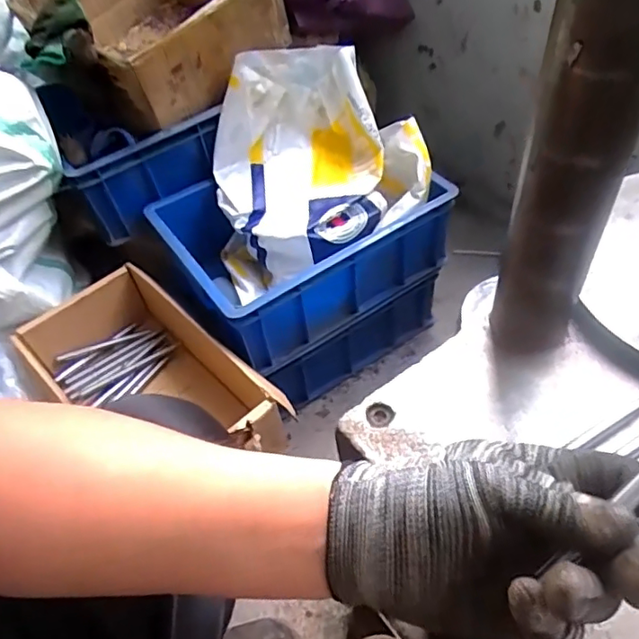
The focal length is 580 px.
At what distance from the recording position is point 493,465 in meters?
0.258

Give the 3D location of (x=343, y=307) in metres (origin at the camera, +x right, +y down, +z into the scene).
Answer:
(0.037, -0.017, 0.870)

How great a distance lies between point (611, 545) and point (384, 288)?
2.247 ft

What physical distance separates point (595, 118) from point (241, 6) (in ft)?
2.098

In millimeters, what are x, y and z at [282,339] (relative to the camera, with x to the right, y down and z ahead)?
(-52, 28, 839)

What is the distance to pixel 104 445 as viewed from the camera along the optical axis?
33.0 cm

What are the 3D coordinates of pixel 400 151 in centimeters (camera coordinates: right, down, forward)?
(12.2, -25.2, 87.1)

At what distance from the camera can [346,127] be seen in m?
0.947

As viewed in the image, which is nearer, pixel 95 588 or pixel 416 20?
pixel 95 588

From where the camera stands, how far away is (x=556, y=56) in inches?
12.34

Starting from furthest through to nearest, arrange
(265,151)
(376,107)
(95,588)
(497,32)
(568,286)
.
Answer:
(376,107)
(497,32)
(265,151)
(568,286)
(95,588)

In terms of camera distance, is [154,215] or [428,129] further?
[428,129]

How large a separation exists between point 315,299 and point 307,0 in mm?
496

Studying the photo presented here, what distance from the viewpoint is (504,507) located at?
0.823ft

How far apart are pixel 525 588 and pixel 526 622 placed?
0.014 meters

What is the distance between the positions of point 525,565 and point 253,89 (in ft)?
2.542

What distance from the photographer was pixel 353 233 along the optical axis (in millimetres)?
871

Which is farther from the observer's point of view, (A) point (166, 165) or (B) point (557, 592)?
(A) point (166, 165)

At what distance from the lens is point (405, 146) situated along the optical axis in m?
0.868

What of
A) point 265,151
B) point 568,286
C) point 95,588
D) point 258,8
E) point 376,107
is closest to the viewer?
point 95,588

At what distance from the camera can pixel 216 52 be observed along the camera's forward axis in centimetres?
87.4

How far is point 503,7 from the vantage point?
3.289ft

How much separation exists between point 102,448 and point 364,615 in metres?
0.567
